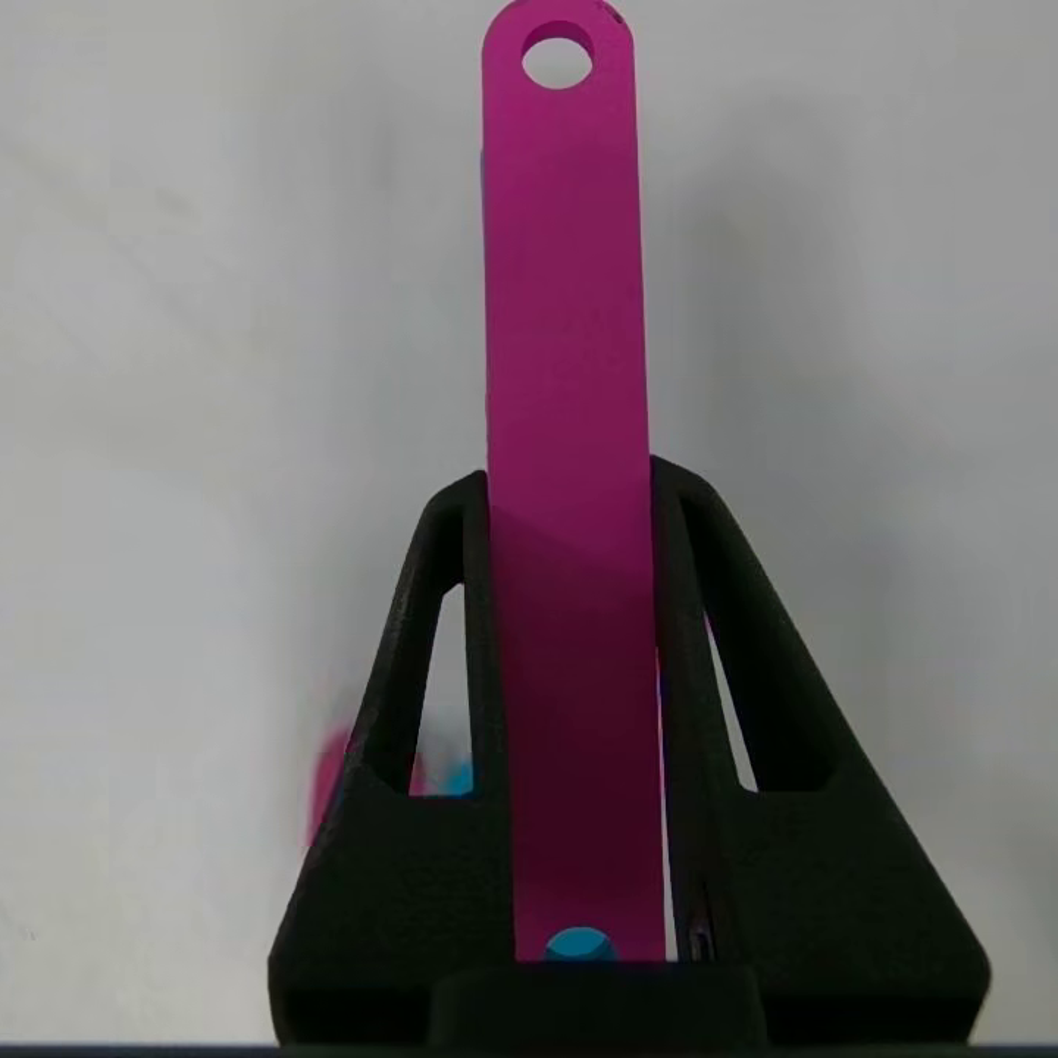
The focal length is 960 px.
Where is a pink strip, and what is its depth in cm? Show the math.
Position in the image: (569, 384)
Edge pixels: (489, 484), (650, 477)
Apparent span = sqrt((650 - 489)^2 + (484 - 477)^2) = 161 px
Real span ≈ 2.1 cm
Depth = focal length * real span / apparent span = 960 * 2.1 / 161 = 12.5 cm
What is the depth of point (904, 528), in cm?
17.3
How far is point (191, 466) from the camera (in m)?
0.17
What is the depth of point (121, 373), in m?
0.18
